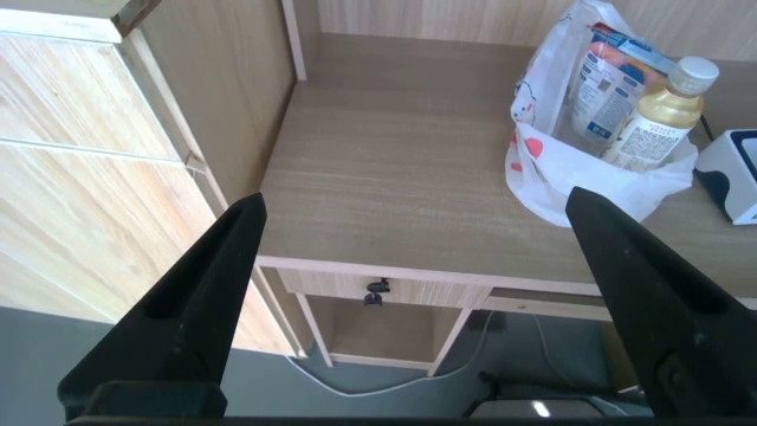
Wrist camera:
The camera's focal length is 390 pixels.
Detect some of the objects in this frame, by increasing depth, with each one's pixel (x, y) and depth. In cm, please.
1. wooden cabinet: [127, 127], 35.8 cm
2. clear plastic bottle: [662, 117], 41.8 cm
3. white plastic bag: [542, 170], 47.2 cm
4. wooden cabinet: [394, 217], 49.2 cm

